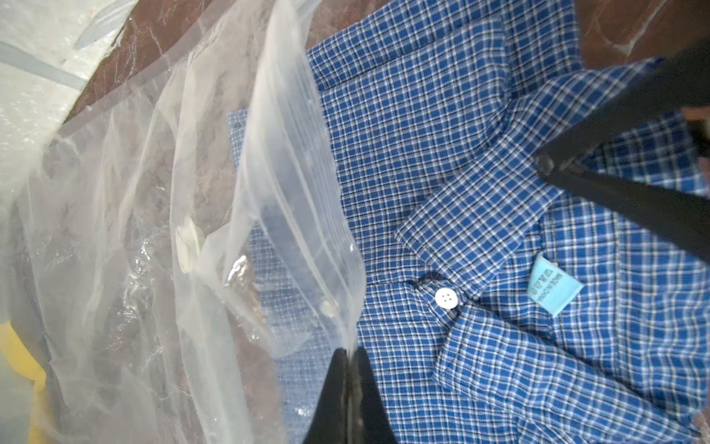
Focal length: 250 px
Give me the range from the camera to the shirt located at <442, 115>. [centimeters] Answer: Close to 13.9 cm.
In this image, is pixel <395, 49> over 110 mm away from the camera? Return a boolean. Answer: True
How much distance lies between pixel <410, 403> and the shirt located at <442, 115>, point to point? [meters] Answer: Roughly 0.168 m.
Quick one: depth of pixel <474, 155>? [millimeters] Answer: I'd say 136 mm.
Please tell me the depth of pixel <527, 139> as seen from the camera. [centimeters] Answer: 12.4 cm, roughly.
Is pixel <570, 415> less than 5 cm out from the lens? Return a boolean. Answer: False
